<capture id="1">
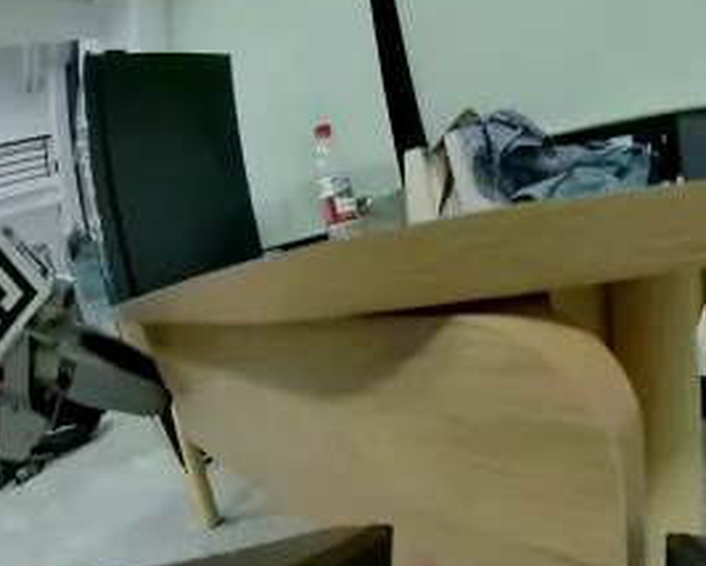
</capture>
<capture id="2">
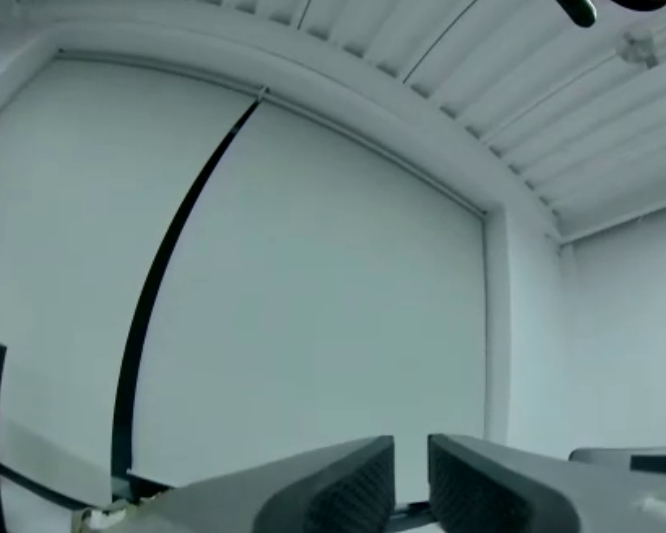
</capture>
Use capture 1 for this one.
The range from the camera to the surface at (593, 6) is 72 cm.
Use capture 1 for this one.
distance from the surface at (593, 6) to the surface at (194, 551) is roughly 140 cm
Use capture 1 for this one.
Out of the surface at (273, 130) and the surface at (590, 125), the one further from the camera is the surface at (273, 130).
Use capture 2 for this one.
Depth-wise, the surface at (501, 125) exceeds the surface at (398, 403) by 33 cm.
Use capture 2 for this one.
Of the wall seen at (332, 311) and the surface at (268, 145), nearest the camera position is the wall seen at (332, 311).
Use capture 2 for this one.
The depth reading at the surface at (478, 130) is 146 cm.
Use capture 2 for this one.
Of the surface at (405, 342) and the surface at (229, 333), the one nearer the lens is the surface at (229, 333).
